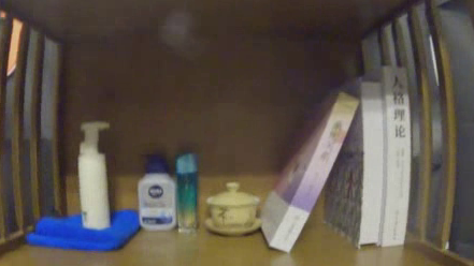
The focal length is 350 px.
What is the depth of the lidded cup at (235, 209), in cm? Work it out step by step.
True span ≈ 8.9 cm
Edges: (205, 209), (260, 209)
Apparent span = 260 − 205 = 55 px
Distance from the camera = focal length × true span / apparent span = 350 × 8.9 / 55 = 56.6 cm
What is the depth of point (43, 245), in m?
0.466
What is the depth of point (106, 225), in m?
0.547
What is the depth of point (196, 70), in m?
0.612
